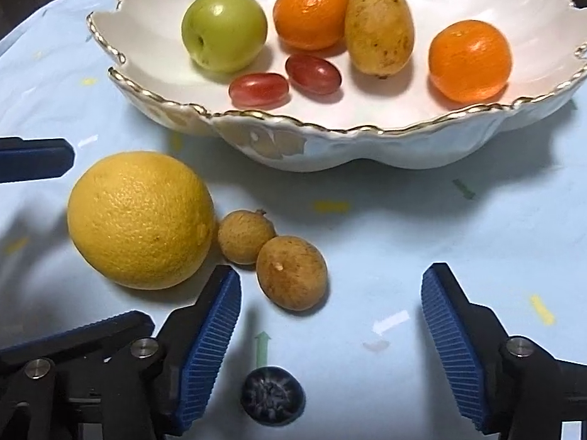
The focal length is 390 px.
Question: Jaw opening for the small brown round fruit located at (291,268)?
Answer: 25 mm

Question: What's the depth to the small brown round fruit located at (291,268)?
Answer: 129 mm

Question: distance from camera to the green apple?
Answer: 183 mm

